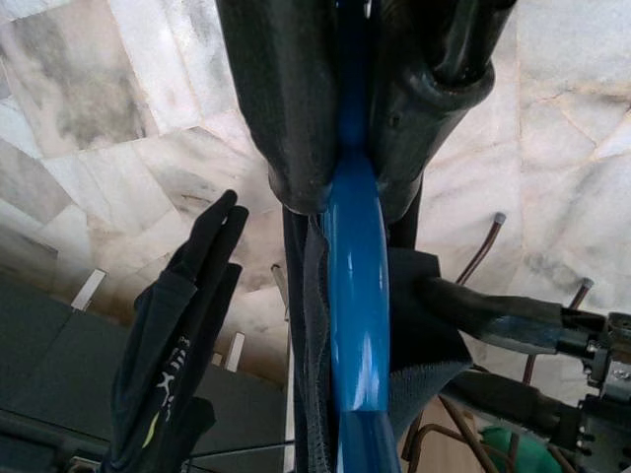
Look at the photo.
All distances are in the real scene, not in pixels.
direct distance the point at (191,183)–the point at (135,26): 0.399 m
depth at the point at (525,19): 0.731 m
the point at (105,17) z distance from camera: 0.805 m
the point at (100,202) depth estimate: 1.180 m
